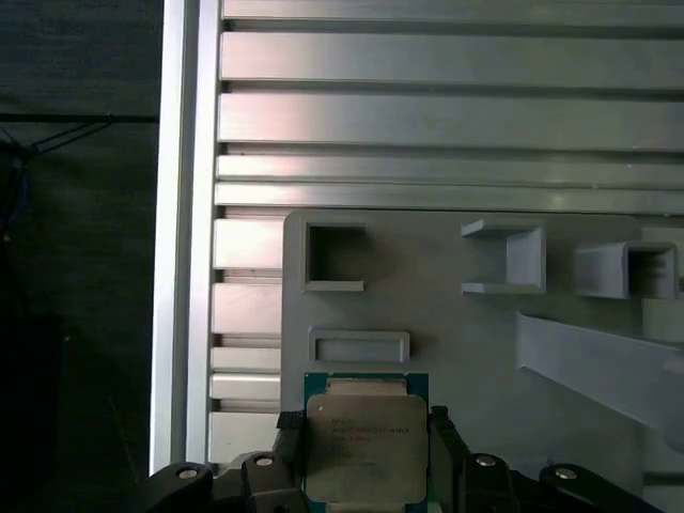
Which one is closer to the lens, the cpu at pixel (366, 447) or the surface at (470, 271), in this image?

Going with the cpu at pixel (366, 447).

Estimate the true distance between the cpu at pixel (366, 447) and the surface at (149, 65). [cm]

Around 128.7 centimeters, point to point.

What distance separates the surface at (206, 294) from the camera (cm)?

Roughly 26.4 centimeters from the viewpoint.

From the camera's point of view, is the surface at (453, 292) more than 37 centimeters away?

no

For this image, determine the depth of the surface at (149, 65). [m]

The depth is 1.153 meters.

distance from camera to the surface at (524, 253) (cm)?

Roughly 23.3 centimeters.

